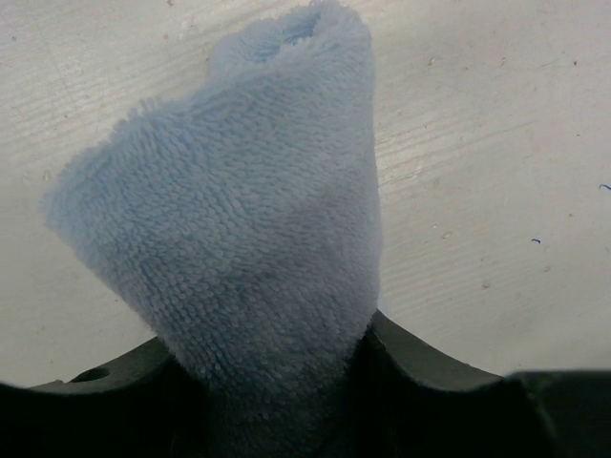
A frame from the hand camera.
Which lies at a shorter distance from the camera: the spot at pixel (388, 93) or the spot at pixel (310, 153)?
spot at pixel (310, 153)

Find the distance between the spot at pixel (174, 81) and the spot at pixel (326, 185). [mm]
77

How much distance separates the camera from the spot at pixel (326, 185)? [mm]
86

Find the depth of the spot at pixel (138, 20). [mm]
120

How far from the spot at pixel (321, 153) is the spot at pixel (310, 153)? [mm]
3

